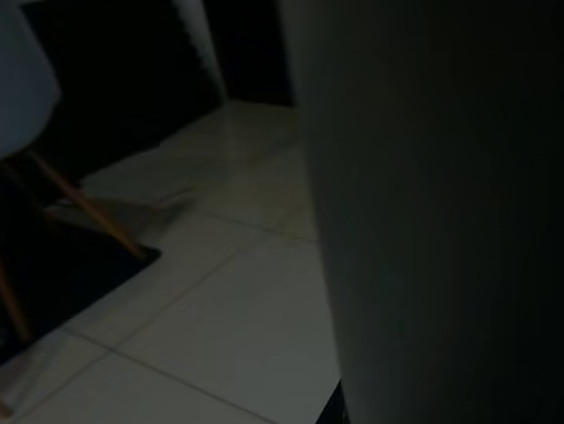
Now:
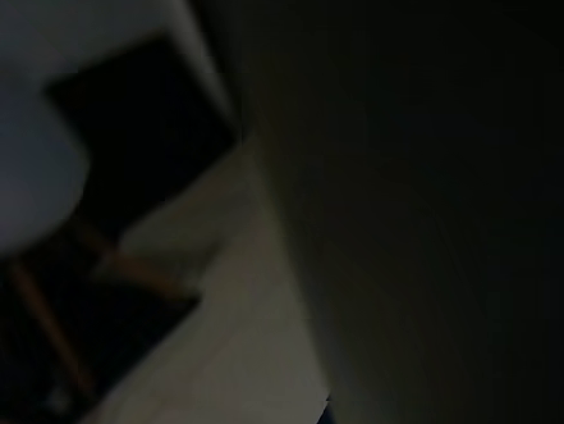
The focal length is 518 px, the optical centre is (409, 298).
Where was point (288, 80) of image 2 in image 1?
on the gripper
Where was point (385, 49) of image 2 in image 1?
out of view
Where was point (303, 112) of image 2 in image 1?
on the gripper
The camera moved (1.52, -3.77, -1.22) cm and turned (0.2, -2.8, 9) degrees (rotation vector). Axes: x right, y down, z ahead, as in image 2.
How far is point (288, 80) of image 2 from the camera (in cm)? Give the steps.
In image 1: it moves with the camera, so can't triangulate
Estimated depth ≈ 6.8 cm
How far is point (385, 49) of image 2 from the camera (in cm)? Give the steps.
In image 1: out of view, so can't triangulate
Estimated depth ≈ 9.6 cm
